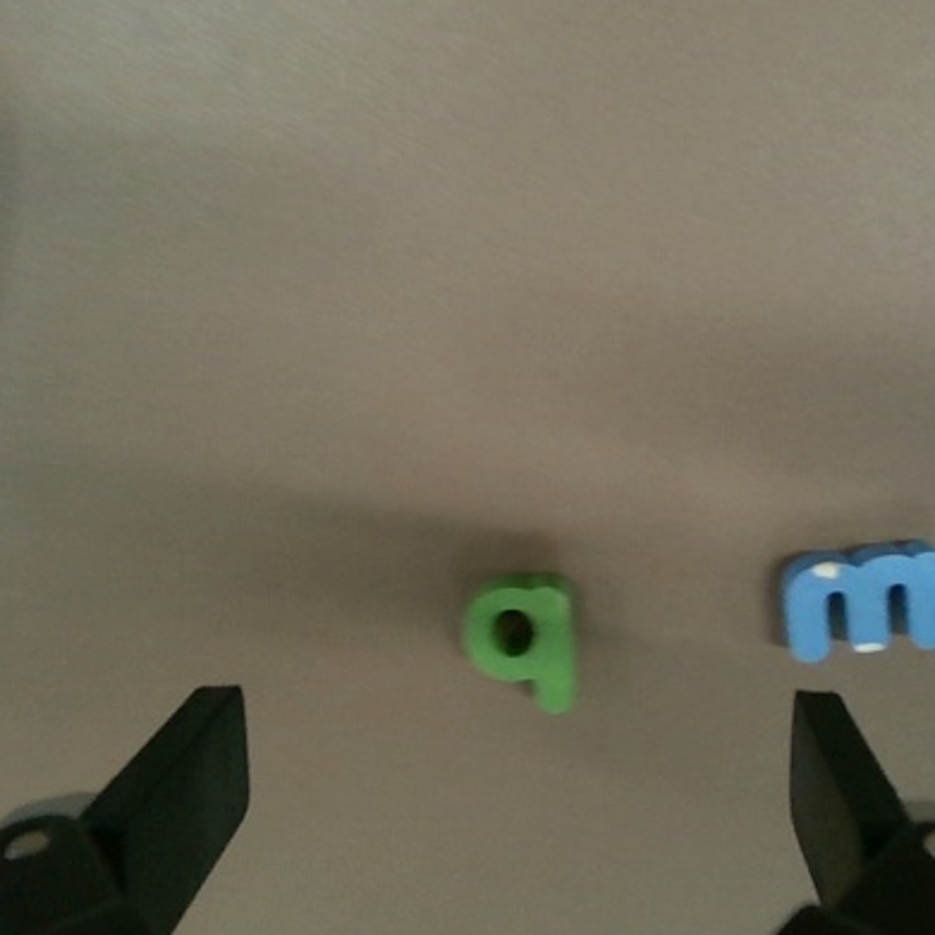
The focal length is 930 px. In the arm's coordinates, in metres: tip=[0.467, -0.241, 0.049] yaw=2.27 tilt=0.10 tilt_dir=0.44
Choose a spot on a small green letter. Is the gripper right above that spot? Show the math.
Small green letter: at (527, 634)
Going straight down, the gripper lands at: (536, 626)
Gap right in the picture ≈ -0.003 m
Gap up in the picture ≈ -0.005 m
Picture right, in the arm's axes = (cos(yaw), sin(yaw)) = (cos(2.27), sin(2.27)) = (-0.644, 0.765)
Picture up, in the arm's axes = (-sin(yaw), cos(yaw)) = (-0.765, -0.644)
Move = gap right × picture right + gap up × picture up = -0.003 × (-0.644, 0.765) + (-0.005) × (-0.765, -0.644) = (0.006, 0.001) m
New position = tip + move = (0.467, -0.241) + (0.006, 0.001) = (0.473, -0.240) m
Distance to move = √(0.006² + 0.001²) = 0.006 m
Lined up (within 0.02 m)? 0.006 < 0.02, so yes
